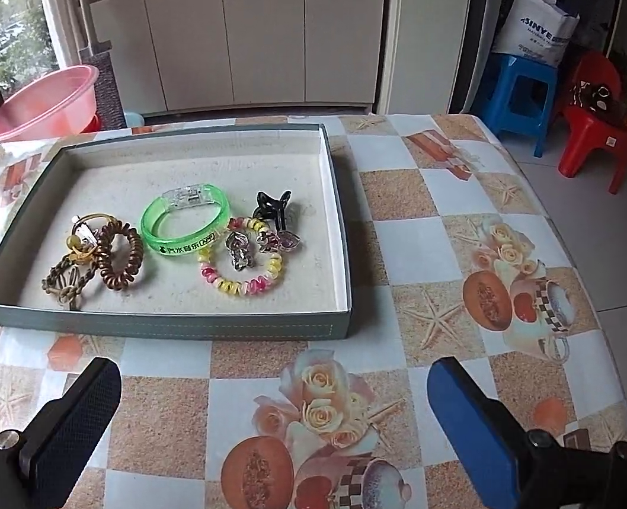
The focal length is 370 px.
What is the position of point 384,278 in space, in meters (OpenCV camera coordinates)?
(0.054, 0.018, 0.272)

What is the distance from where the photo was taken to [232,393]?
0.693 feet

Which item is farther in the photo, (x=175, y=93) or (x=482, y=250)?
(x=175, y=93)

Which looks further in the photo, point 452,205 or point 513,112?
point 513,112

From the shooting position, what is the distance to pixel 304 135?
1.148ft

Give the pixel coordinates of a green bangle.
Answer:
[183,226]

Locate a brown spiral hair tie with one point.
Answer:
(118,256)

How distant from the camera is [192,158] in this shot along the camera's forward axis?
14.02 inches

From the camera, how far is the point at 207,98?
1357mm

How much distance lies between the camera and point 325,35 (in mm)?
1183

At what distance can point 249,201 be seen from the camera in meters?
0.32

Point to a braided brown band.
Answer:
(63, 277)

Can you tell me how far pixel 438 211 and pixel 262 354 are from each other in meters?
0.20

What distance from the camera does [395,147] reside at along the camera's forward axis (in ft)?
1.25

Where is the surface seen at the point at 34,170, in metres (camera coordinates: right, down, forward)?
(-0.342, -0.107, 0.346)

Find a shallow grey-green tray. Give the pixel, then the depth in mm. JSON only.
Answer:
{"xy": [164, 327], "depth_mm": 213}

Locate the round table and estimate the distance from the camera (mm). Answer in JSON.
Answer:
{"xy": [460, 220], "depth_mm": 311}

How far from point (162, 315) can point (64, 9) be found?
57.34 inches

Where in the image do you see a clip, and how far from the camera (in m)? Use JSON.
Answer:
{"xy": [271, 208], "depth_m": 0.285}

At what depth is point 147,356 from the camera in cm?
22.1

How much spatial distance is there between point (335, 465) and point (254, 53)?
4.531ft

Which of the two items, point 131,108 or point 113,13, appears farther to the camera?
point 131,108

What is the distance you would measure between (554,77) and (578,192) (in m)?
0.51
